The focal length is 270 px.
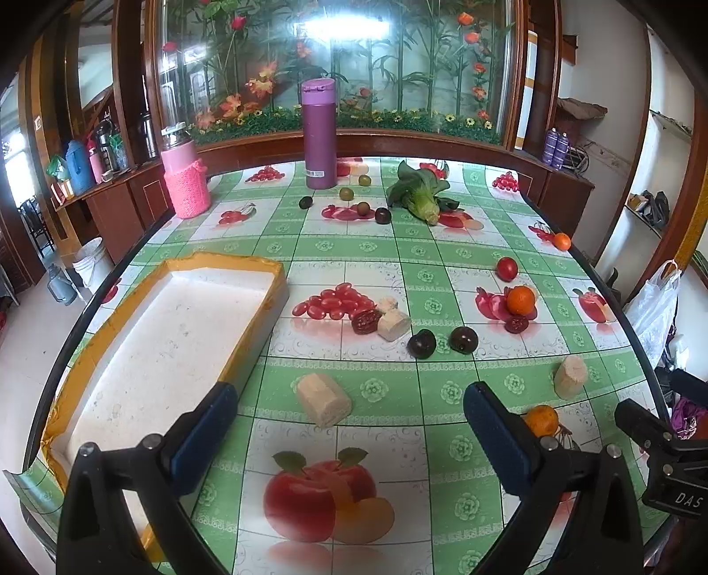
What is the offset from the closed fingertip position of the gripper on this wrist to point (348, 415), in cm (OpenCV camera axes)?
(-0.1, 5.2, 6.9)

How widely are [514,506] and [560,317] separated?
0.239 metres

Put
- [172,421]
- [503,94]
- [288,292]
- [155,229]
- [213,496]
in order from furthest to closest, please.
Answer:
1. [503,94]
2. [155,229]
3. [288,292]
4. [172,421]
5. [213,496]

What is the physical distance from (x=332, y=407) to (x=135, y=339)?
9.56 inches

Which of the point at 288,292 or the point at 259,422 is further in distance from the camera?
the point at 288,292

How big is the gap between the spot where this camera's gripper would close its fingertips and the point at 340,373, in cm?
9.9

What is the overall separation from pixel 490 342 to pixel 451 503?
162 millimetres

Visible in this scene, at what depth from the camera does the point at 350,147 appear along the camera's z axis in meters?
1.095

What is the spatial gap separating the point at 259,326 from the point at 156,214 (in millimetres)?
1462

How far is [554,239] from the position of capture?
38.5cm

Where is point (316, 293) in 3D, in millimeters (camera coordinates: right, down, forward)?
(-36, -12, 292)

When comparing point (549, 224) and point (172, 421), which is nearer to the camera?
point (172, 421)

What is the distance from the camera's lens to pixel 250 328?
0.201 m

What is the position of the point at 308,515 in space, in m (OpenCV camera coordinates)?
(-0.028, 0.144, 0.143)

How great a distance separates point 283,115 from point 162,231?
98.7 cm

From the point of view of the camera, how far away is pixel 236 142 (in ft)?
3.385

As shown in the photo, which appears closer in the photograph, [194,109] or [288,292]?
[288,292]

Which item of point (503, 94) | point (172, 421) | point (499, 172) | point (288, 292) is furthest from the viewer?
point (503, 94)

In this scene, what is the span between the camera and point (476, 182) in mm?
534

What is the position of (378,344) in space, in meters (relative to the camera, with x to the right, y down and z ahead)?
(0.026, 0.037, 0.248)

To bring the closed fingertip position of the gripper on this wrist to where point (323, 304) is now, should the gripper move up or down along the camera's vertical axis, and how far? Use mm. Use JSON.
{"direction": "up", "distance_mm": 35}

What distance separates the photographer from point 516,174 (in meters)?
0.518

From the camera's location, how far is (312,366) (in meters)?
0.231

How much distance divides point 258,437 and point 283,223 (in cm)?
31.6

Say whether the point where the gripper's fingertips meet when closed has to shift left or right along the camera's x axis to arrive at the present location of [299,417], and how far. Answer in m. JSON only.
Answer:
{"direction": "left", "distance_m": 0.039}

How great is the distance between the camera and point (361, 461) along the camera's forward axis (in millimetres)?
173

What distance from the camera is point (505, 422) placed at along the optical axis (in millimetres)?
75
